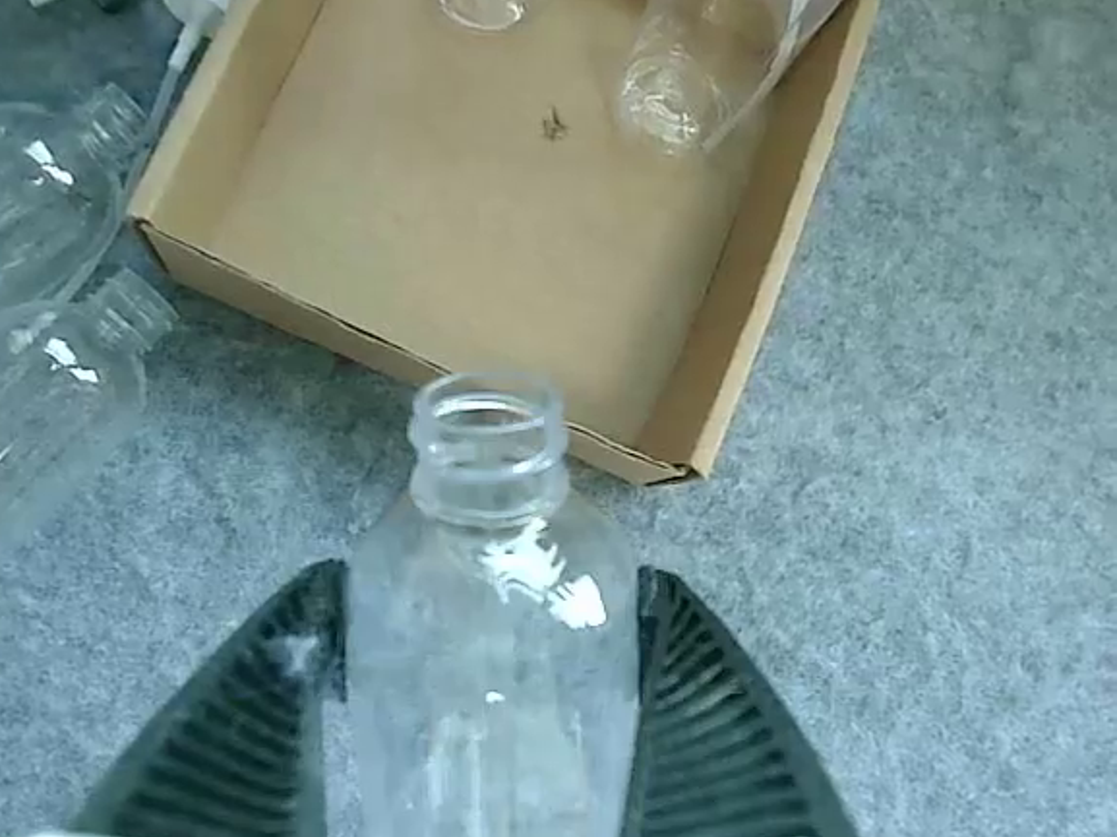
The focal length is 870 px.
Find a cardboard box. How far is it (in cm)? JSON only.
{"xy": [362, 179], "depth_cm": 25.5}
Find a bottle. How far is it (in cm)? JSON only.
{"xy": [30, 402], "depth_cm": 23.1}
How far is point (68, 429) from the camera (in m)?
0.232
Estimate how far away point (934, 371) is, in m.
0.279
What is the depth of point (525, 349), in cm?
25.5
